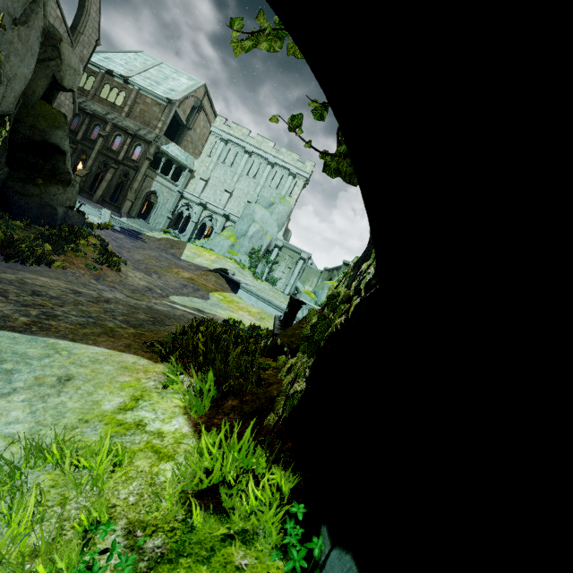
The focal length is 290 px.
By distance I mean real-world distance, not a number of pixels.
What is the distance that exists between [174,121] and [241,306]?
156ft

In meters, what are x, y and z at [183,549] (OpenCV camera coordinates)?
(-0.68, 1.75, 1.91)

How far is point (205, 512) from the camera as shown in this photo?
1987 mm

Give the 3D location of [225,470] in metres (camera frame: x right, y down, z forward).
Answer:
(-0.51, 1.52, 2.37)

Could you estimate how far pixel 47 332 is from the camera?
14.1ft

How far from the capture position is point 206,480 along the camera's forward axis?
7.52 ft

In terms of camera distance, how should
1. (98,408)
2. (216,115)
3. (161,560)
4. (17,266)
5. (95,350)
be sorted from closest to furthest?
(161,560)
(98,408)
(95,350)
(17,266)
(216,115)

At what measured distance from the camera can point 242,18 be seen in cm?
313

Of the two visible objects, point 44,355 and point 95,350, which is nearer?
point 44,355

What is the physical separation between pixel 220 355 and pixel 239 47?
3784 mm

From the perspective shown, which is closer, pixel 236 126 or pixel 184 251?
pixel 184 251

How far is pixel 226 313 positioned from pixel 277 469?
10.8 meters

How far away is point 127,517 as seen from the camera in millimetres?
2057

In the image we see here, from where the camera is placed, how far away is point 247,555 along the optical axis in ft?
6.26

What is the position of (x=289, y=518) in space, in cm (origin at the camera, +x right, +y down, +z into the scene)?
(2, 177, 218)

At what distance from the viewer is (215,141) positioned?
3672cm

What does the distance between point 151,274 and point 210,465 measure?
15169 mm

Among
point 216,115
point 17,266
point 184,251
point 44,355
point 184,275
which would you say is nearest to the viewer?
point 44,355

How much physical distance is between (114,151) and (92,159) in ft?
8.01

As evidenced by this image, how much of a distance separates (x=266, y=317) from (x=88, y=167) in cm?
3076

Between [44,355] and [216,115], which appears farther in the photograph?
[216,115]

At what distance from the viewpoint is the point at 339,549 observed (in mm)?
1761

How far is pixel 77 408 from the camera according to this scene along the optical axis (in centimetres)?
299
